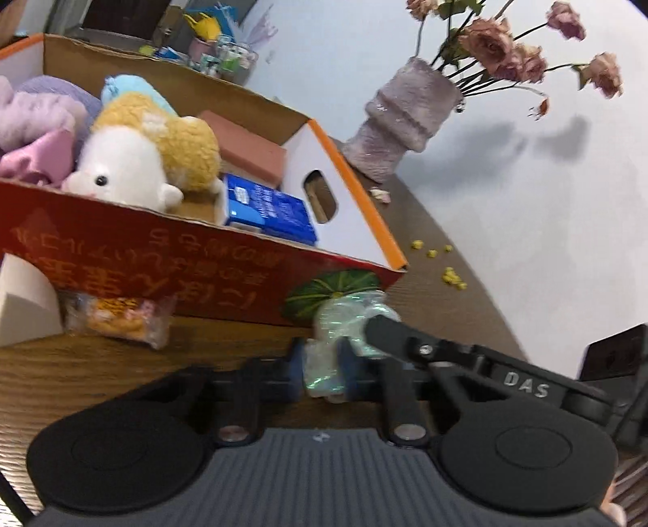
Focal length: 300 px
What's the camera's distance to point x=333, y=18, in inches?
40.8 inches.
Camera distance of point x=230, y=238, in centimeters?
11.5 centimeters.
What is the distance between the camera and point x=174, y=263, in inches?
4.6 inches.
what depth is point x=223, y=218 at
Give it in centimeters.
19.5 centimeters.
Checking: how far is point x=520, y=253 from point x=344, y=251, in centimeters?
47.6 centimeters.
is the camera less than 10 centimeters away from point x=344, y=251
No.
